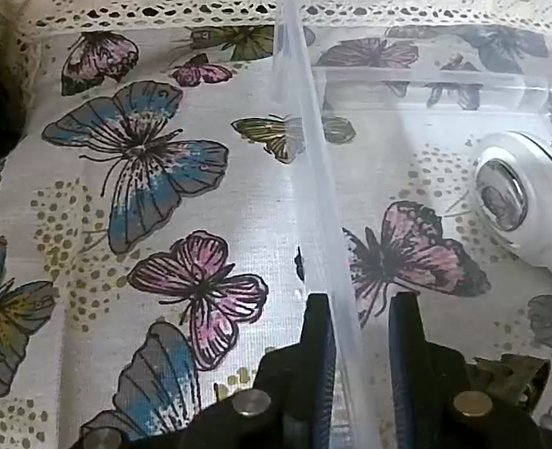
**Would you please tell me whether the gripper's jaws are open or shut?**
Open, with a gap between them

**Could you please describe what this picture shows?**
A dark two-fingered gripper is held over the edge of a clear plastic container, which has a round white object inside and sits on a white cloth printed with colourful butterflies.

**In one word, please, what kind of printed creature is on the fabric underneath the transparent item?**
Butterfly

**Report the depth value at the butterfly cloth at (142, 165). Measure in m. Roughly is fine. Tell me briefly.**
Close to 0.22 m.

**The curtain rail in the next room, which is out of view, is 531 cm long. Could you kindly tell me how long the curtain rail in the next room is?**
531 cm

